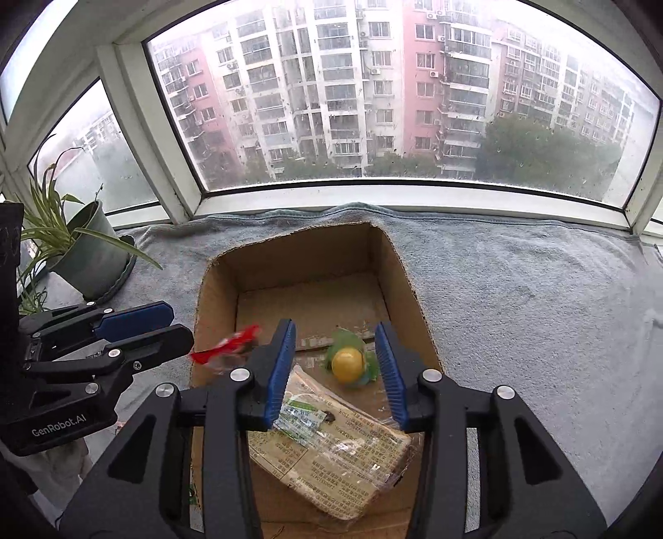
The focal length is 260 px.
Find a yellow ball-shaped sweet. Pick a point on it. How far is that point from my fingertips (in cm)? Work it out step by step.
Where the fingertips would meet: pixel (335, 332), depth ≈ 12.9 cm
Yellow ball-shaped sweet: pixel (348, 360), depth ≈ 19.4 cm
Forward = object depth − fingertip depth = 19.4 − 12.9 = 6.5 cm
Right of the fingertips ≈ 1.2 cm
Down from the fingertips ≈ 4.2 cm
Straight-line distance = √(forward² + right² + down²) = √(6.5² + 1.2² + 4.2²) = 7.8 cm
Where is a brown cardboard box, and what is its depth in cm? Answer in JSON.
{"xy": [325, 277], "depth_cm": 27.1}
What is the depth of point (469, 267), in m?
0.261
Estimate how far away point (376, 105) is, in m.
0.259
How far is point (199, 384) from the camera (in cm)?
16.0
